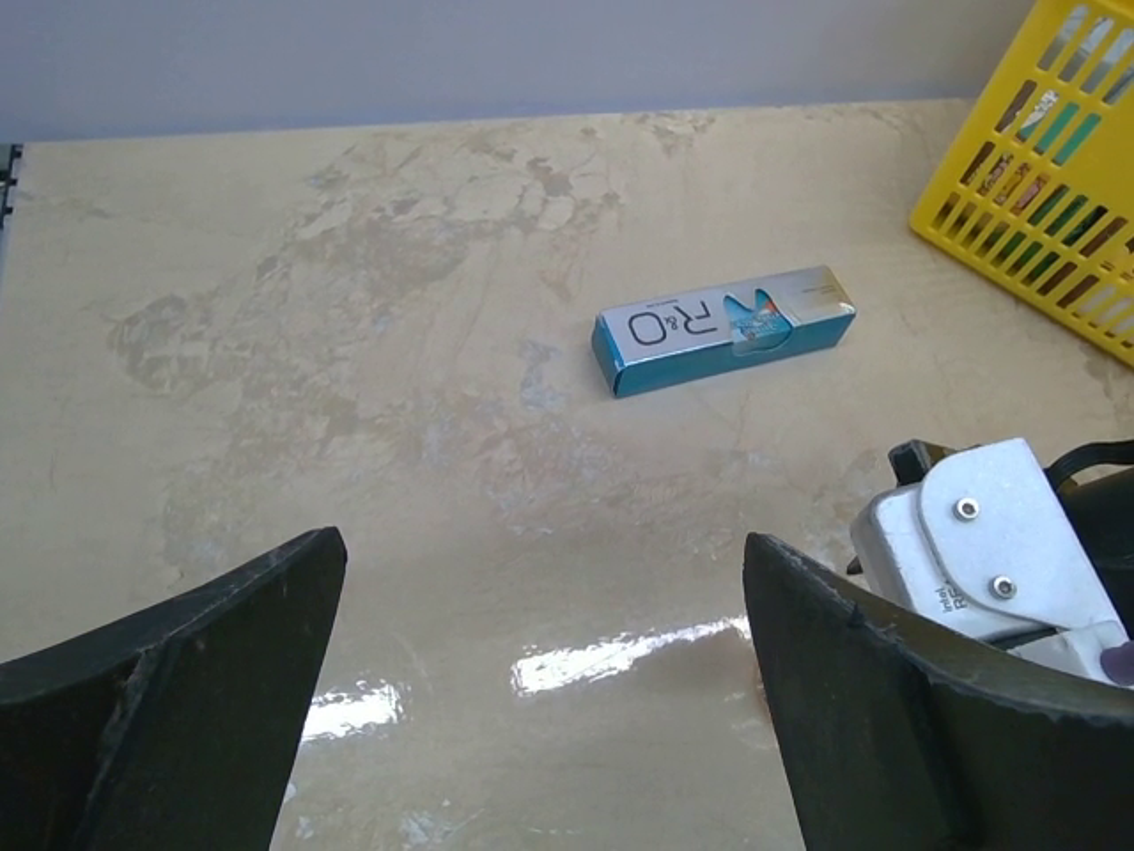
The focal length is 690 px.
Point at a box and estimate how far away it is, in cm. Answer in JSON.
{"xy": [667, 341], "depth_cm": 46.7}
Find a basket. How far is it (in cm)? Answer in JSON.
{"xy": [1030, 195], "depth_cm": 51.7}
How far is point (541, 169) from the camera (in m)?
0.58
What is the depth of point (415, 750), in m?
0.37
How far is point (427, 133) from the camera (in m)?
0.58
